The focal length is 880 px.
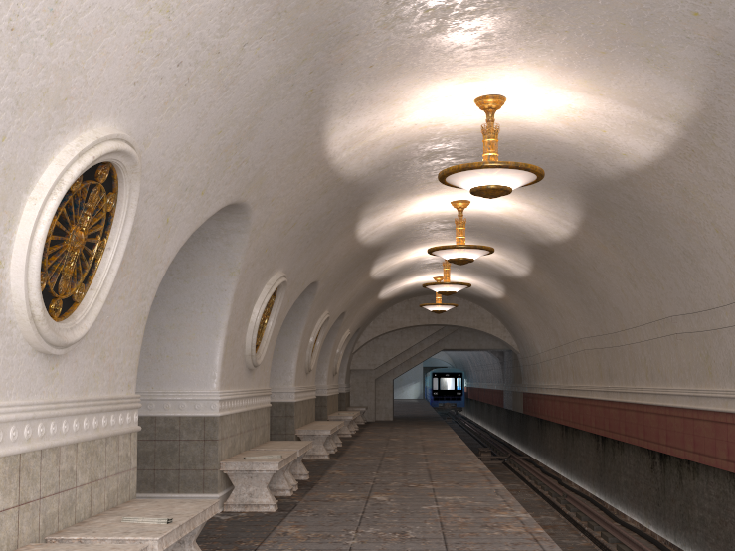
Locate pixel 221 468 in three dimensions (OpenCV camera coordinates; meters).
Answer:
(-1.49, 1.97, 8.91)

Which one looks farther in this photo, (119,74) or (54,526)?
(54,526)

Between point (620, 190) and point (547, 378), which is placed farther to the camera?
point (547, 378)

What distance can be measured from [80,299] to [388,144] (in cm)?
495

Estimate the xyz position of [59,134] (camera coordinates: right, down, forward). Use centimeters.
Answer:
(-144, -66, 418)

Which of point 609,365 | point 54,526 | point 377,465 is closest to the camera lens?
point 54,526

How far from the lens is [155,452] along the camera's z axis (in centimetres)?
890

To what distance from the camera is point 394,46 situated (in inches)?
265

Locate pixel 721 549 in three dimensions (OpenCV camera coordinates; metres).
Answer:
(4.26, 3.29, 10.38)

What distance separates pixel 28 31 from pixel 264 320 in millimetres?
7264

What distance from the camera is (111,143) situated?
454 cm

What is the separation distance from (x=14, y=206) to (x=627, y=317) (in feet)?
36.9

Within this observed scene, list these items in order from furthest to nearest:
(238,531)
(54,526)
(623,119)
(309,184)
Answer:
(309,184) > (623,119) > (238,531) > (54,526)

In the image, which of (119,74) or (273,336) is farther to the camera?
(273,336)

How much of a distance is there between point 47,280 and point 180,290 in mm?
4373

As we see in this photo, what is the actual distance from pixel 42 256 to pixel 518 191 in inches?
348

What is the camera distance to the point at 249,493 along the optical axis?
894 centimetres

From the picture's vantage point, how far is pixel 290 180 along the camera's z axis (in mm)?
8360

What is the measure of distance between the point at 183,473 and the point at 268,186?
10.2 ft

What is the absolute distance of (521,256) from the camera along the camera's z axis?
16742 millimetres

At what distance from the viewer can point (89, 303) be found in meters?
5.02

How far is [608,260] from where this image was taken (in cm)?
1287

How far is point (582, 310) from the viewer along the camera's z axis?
16.4 m
